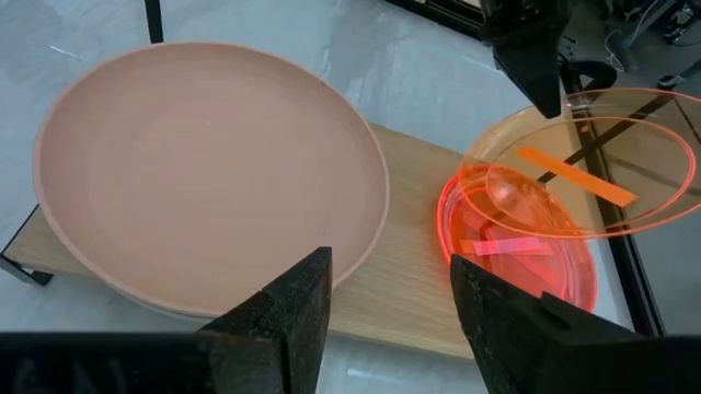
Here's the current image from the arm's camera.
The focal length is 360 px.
the point at <46, 93> depth estimate	0.292 meters
the point at <302, 217> distance to camera	0.230 meters
real distance the point at <655, 78> to the point at <302, 217>	3.976 meters
proximity winner the point at <354, 371> vs the point at <238, 216>	the point at <238, 216>
